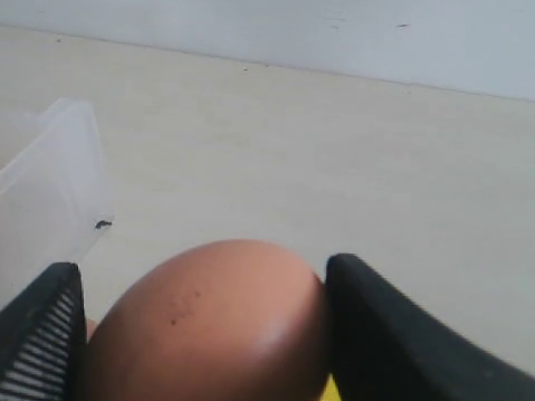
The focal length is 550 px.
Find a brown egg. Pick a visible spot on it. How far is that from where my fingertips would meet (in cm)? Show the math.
Where the fingertips would meet: at (202, 301), depth ≈ 12.0 cm
Brown egg: at (212, 346), depth ≈ 8.8 cm
Ahead = object depth - fingertip depth = 8.8 - 12.0 = -3.2 cm
Right of the fingertips ≈ 0.1 cm
Down from the fingertips ≈ -0.2 cm
Total distance = sqrt(ahead^2 + right^2 + down^2) = sqrt((-3.2)^2 + 0.1^2 + (-0.2)^2) = 3.2 cm
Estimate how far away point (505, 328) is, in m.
0.234
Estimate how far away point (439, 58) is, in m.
0.372
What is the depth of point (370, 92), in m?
0.385
